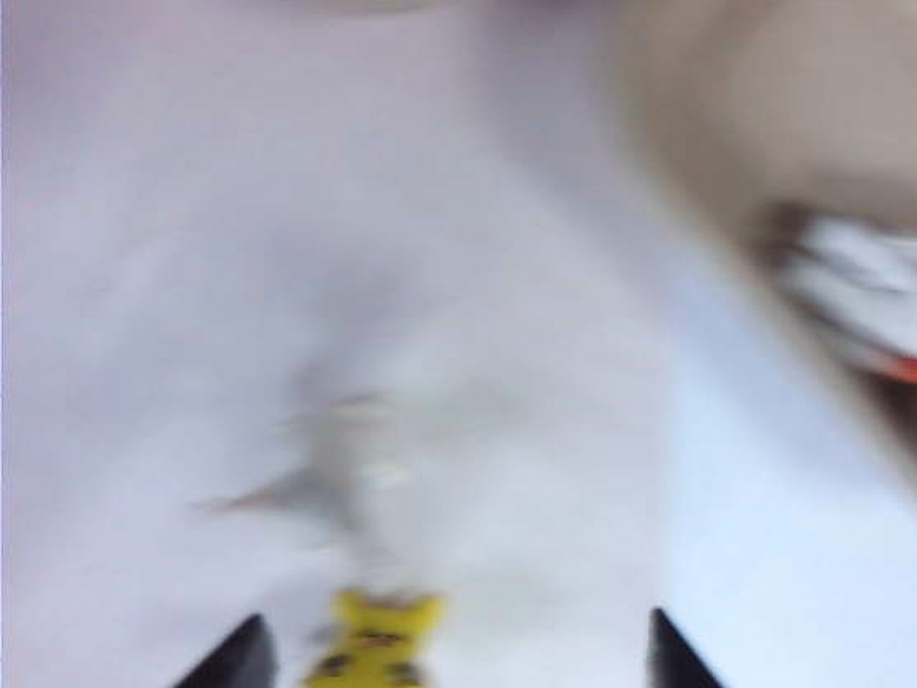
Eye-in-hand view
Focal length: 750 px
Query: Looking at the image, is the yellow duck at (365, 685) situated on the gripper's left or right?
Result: Left for the yellow duck at (365, 685).
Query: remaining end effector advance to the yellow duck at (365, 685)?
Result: Roughly 0.049 meters.
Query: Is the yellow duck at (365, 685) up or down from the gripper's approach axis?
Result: Move the gripper down.
